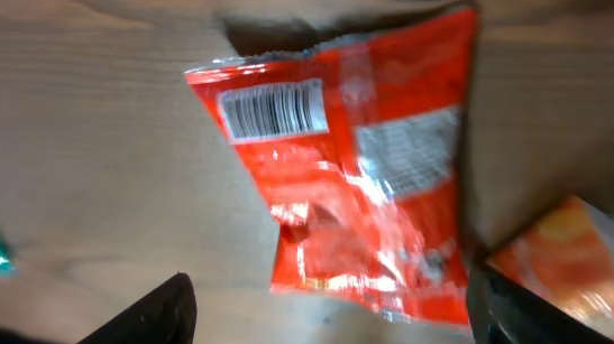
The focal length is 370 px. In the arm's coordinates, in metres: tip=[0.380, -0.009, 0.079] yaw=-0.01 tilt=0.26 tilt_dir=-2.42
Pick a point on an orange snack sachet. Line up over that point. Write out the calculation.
Orange snack sachet: at (338, 112)
Where the gripper would land: (350, 173)
Offset right in the picture ≈ -0.005 m
Offset up in the picture ≈ 0.024 m
Picture right, in the arm's axes = (cos(yaw), sin(yaw)) = (cos(-0.01), sin(-0.01)) = (1.000, -0.010)
Picture up, in the arm's axes = (-sin(yaw), cos(yaw)) = (0.010, 1.000)
Move = offset right * picture right + offset up * picture up = -0.005 * (1.000, -0.010) + 0.024 * (0.010, 1.000) = (-0.005, 0.024) m
New position = tip + move = (0.380, -0.009) + (-0.005, 0.024) = (0.375, 0.015) m
Length of the move = sqrt((-0.005)^2 + 0.024^2) = 0.025 m
Lined up already (within 0.02 m)? 0.025 >= 0.02, so no
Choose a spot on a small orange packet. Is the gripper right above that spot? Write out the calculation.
Small orange packet: at (567, 260)
Where the gripper would land: (350, 173)
Offset right in the picture ≈ 0.093 m
Offset up in the picture ≈ -0.035 m
Picture right, in the arm's axes = (cos(yaw), sin(yaw)) = (cos(-0.01), sin(-0.01)) = (1.000, -0.010)
Picture up, in the arm's axes = (-sin(yaw), cos(yaw)) = (0.010, 1.000)
Move = offset right * picture right + offset up * picture up = 0.093 * (1.000, -0.010) + (-0.035) * (0.010, 1.000) = (0.093, -0.036) m
New position = tip + move = (0.380, -0.009) + (0.093, -0.036) = (0.473, -0.045) m
Length of the move = sqrt(0.093^2 + (-0.036)^2) = 0.100 m
Lined up (within 0.02 m)? 0.100 >= 0.02, so no
